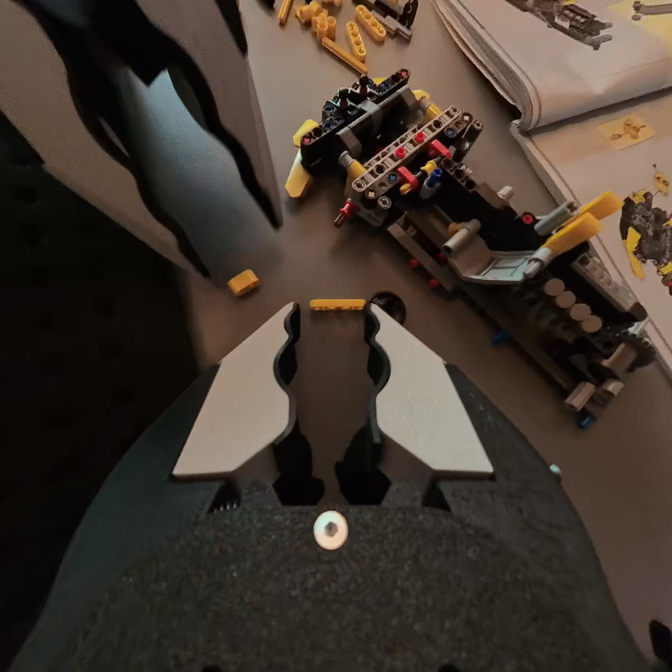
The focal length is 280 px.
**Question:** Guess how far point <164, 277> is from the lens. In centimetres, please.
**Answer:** 14.2cm

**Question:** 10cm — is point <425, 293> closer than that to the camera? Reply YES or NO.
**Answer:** NO

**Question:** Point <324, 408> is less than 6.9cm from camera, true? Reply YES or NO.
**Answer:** NO

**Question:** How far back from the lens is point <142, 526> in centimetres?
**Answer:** 5.4cm

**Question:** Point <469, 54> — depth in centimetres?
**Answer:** 21.0cm

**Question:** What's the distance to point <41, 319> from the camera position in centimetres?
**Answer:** 12.4cm

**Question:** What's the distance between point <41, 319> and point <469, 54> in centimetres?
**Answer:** 31.7cm

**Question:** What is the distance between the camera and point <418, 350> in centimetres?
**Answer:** 10.0cm

